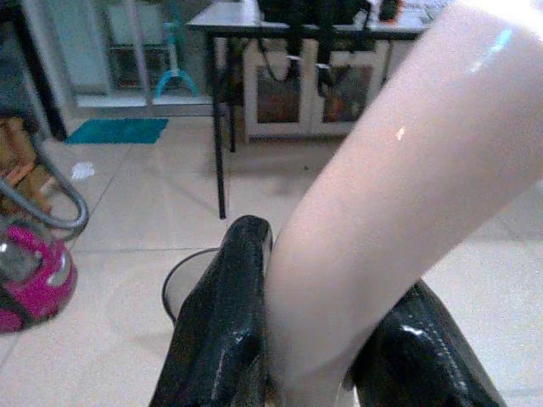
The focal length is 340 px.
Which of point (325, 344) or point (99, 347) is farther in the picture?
point (99, 347)

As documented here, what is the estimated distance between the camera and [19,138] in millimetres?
1062

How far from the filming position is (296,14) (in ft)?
2.711

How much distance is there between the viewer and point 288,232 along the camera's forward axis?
6.5 centimetres

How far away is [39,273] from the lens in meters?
0.877

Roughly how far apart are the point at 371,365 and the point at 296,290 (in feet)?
0.063

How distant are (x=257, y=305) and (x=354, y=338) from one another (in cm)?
2.0

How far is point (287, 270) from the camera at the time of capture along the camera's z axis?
0.062m

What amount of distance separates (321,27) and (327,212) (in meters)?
0.883

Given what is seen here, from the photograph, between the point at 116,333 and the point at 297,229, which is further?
the point at 116,333

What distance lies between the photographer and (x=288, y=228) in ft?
0.216

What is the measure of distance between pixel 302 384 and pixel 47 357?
102.0cm

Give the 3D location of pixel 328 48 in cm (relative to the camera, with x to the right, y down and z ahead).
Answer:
(14.6, -37.2, 84.7)

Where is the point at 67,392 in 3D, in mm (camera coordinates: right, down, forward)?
(-461, 440, 786)

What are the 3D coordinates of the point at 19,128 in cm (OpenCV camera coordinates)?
(-77.6, -22.0, 106.6)

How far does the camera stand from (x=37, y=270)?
2.876 feet

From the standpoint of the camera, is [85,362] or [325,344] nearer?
[325,344]

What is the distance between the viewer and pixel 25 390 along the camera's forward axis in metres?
0.789

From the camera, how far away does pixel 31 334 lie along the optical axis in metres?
0.895

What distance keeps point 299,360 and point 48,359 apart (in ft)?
3.341

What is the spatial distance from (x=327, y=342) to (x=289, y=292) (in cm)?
1.1
